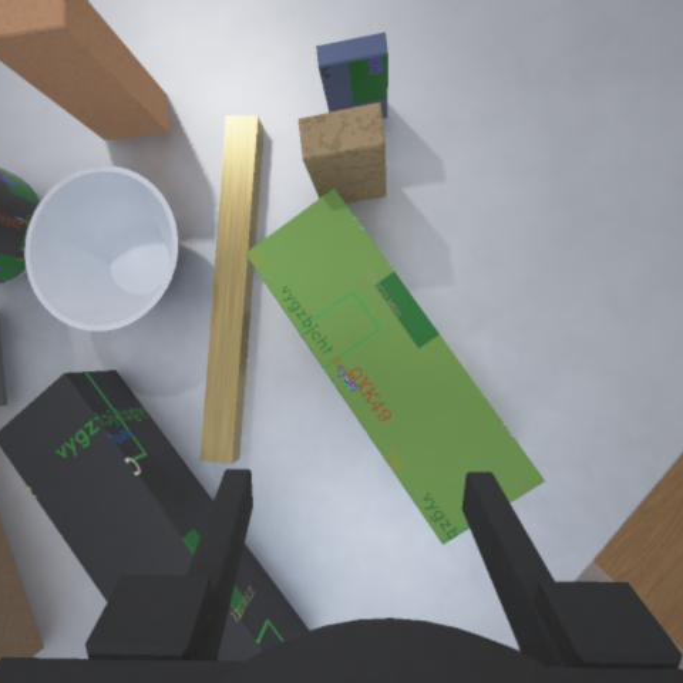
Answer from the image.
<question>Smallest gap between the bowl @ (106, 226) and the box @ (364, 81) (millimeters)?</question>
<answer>98</answer>
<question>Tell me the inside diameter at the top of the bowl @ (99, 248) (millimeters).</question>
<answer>82</answer>
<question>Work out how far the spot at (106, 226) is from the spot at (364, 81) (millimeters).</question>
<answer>169</answer>
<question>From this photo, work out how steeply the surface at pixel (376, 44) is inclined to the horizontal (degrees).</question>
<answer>0</answer>
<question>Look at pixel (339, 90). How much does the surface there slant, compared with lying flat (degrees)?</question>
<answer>90</answer>
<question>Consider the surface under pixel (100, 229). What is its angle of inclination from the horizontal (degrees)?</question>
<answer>60</answer>
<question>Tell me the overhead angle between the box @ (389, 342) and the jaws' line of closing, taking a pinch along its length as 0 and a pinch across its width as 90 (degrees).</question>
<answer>55</answer>
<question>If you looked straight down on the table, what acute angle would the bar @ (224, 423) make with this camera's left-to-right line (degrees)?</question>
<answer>86</answer>
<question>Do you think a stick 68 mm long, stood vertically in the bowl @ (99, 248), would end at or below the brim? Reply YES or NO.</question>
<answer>NO</answer>
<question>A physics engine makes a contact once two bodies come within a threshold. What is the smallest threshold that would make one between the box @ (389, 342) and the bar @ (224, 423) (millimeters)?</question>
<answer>9</answer>
